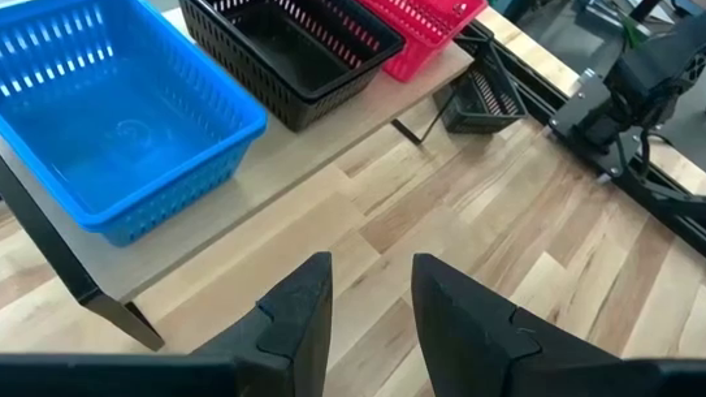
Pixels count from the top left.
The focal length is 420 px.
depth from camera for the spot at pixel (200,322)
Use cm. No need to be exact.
38 centimetres.
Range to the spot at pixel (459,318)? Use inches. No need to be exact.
Close to 3 inches.
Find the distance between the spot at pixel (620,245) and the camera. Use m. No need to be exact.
Its depth is about 0.57 metres.
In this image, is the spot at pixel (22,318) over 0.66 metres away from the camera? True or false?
False
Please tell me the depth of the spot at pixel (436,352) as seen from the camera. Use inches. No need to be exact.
It's roughly 3 inches from the lens.
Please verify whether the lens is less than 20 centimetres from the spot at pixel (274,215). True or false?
False
